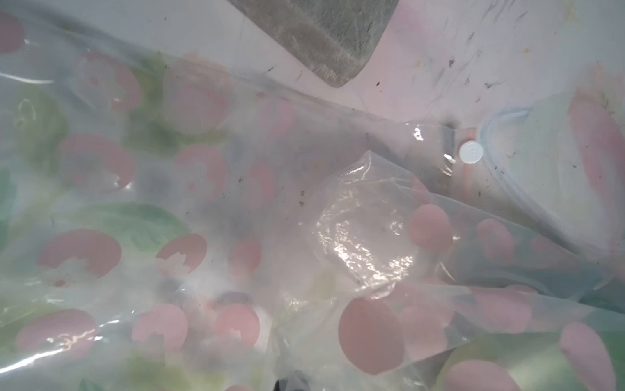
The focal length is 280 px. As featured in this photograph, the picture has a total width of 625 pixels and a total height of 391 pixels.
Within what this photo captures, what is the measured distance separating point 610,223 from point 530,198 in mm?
122

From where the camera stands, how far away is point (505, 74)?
0.877ft

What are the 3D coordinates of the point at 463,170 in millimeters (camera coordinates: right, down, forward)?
(123, -18, 241)

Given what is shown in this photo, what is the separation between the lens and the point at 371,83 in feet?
0.70

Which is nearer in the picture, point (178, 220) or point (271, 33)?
point (178, 220)

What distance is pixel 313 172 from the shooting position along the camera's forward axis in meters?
0.19

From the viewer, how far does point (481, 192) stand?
0.25 metres

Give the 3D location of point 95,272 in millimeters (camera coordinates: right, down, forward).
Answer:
(-117, 39, 137)

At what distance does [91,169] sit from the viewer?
0.14 m

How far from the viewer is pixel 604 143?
0.32 metres

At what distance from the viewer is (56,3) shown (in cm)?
14.3

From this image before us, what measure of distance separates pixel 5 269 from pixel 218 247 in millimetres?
103

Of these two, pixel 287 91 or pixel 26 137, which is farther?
pixel 287 91

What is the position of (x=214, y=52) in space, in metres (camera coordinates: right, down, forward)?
(-0.060, -0.080, 0.172)

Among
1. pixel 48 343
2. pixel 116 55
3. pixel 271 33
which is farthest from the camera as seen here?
pixel 271 33

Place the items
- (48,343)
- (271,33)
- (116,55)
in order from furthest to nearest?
(271,33)
(116,55)
(48,343)

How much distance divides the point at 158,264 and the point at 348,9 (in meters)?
0.17

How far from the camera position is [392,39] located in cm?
22.4

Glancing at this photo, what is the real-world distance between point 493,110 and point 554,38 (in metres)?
0.10

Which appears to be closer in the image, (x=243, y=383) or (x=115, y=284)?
(x=115, y=284)

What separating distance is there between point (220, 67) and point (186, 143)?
1.92 inches

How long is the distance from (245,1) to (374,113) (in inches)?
4.21

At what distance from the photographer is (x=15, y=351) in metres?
0.12
